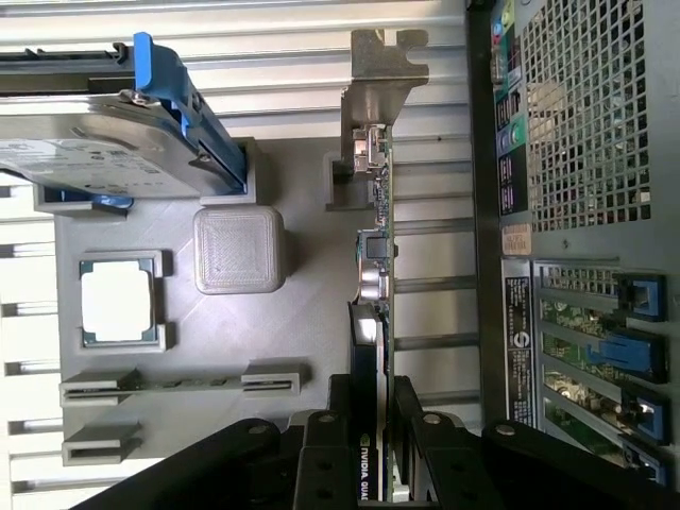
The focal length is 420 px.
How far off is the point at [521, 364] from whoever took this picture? Roughly 10.6 inches.
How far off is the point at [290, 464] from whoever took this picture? Roughly 4.0 inches.
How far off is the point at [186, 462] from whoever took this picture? Roughly 3.6 inches.
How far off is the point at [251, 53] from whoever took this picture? Roughly 11.1 inches.
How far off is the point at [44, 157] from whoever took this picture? Roughly 6.9 inches.
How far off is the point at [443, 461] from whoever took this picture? Roughly 3.6 inches.
